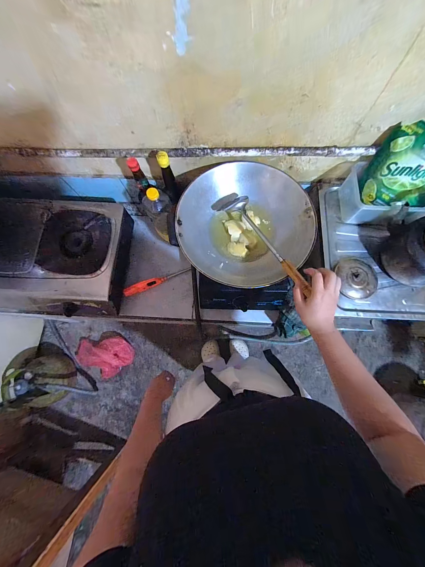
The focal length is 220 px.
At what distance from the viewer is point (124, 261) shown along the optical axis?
0.772 metres

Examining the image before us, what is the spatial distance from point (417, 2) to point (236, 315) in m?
0.742

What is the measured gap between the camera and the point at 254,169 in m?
0.613

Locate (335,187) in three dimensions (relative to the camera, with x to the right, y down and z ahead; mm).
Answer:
(392, -308, 694)

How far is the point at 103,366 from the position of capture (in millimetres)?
1218

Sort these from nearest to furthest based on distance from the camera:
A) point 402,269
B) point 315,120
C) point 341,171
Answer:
point 315,120 < point 402,269 < point 341,171

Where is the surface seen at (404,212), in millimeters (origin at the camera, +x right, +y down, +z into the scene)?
(489, -181, 555)

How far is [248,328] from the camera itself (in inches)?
52.11

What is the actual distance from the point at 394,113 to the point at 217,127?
412 millimetres

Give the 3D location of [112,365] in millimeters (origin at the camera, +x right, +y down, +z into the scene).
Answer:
(-566, 460, 1224)

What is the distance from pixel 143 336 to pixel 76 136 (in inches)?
40.33

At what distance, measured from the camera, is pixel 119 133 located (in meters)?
0.595

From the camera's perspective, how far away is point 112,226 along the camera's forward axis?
72.5cm

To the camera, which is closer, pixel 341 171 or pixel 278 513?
pixel 278 513

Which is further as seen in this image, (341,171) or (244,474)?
(341,171)

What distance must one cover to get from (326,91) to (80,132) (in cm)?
62.8

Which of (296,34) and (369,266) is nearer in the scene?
(296,34)

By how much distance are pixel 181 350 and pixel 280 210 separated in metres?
0.993

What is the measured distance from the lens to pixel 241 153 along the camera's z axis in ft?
1.988

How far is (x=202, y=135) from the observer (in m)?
0.588

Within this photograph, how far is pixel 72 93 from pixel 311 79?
0.533m

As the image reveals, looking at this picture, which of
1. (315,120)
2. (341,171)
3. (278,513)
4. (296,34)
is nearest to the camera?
(278,513)

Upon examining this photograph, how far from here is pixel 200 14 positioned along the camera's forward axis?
14.34 inches
